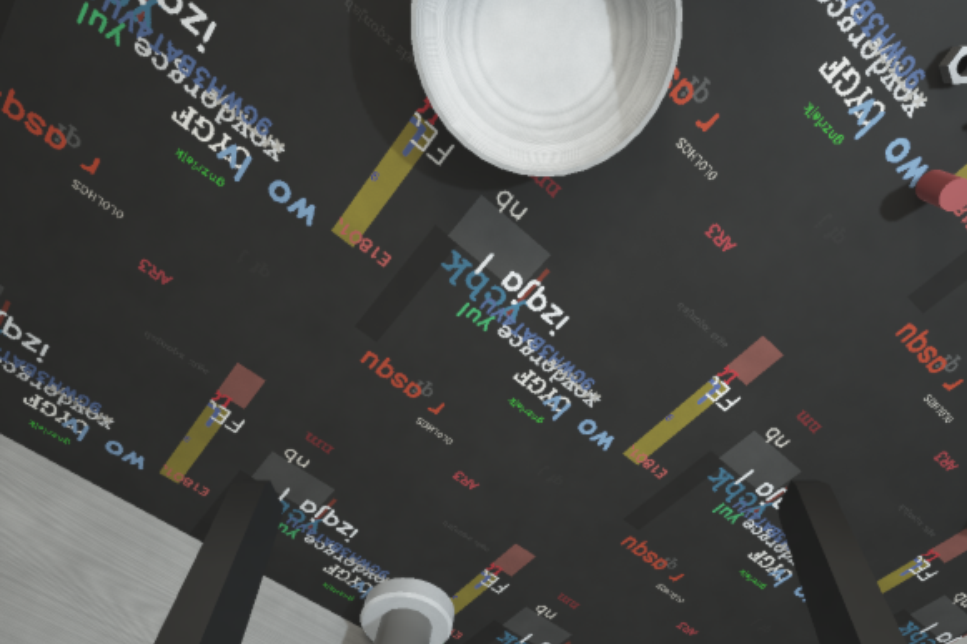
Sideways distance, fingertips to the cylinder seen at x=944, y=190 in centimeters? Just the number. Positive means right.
25.3

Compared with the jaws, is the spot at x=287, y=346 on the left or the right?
left

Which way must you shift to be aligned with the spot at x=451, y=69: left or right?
left

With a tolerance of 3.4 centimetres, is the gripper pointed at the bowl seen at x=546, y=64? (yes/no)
Yes.

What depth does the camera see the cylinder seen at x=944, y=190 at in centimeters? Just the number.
36.8

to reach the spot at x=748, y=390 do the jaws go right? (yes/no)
Yes.

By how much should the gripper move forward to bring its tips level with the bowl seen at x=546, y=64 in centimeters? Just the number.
32.3

